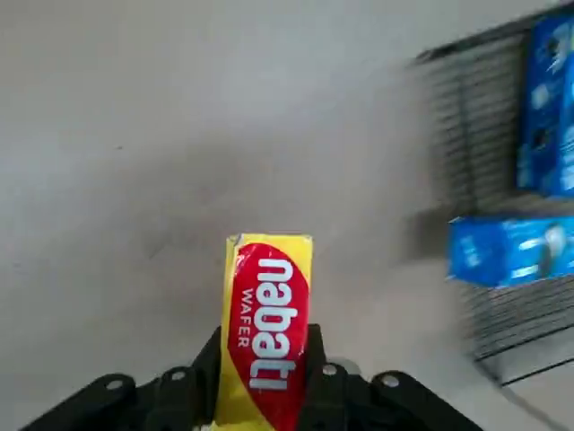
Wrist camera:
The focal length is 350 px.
The surface at 256,262 and the surface at 171,310: distance in centimeters? No need to be exact. Number only.
Answer: 32
Measure how much further back the surface at 111,146 is relative to the surface at 55,410. (Unit: centimeters) No need to be exact. Number only.
Answer: 26
Is the camera more than 7.9 cm away from the surface at 256,262?
Answer: Yes
What is the distance between the camera and the surface at 79,98 in centimeters? No need to be exact. Number only.
Answer: 33
The surface at 61,364 — depth in centimeters? No need to be exact. Number only.
Answer: 41
Depth estimate for the surface at 452,75, please. (Unit: centimeters) No need to be exact. Number only.
Answer: 37
What depth would a depth sensor at the camera report for the surface at 171,310 in centimeters? No need to be exact. Number only.
Answer: 41
